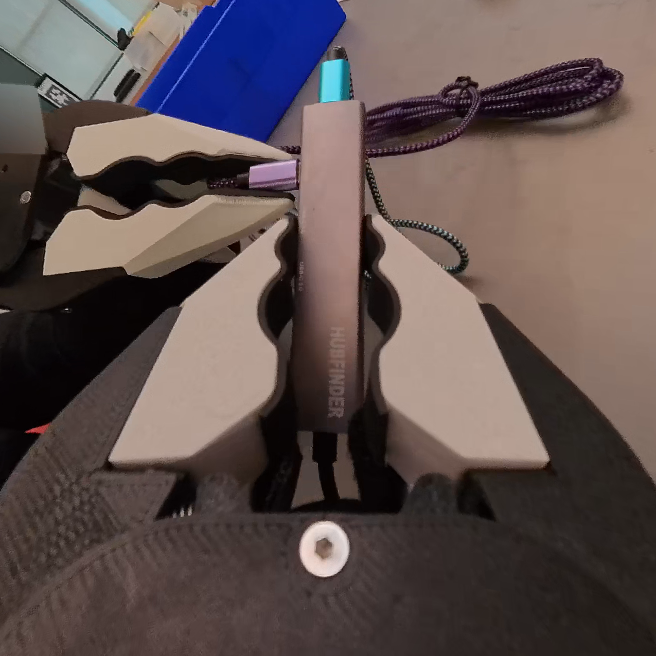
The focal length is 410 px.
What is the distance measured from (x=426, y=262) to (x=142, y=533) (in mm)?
83

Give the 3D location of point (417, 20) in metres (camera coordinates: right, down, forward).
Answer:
(0.073, -0.253, 0.300)

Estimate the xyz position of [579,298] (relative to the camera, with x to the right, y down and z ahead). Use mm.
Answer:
(89, -13, 147)

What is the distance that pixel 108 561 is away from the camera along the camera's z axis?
0.05m

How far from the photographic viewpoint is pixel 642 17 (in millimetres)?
166

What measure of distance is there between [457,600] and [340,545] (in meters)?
0.01

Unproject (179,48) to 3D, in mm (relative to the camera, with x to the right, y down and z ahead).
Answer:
(-196, -373, 492)

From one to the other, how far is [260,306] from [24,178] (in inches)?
5.78

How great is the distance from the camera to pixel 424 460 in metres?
0.07

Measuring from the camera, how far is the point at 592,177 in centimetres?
15.8

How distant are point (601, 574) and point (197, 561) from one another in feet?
0.16

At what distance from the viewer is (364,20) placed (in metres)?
0.37

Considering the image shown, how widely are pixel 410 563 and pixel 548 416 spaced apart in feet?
0.12

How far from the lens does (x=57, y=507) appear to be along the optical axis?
0.203 feet

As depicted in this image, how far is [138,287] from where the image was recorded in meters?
0.22

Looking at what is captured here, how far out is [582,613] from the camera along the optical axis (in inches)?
1.97

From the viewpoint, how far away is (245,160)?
139 mm

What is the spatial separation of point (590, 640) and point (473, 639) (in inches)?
0.48
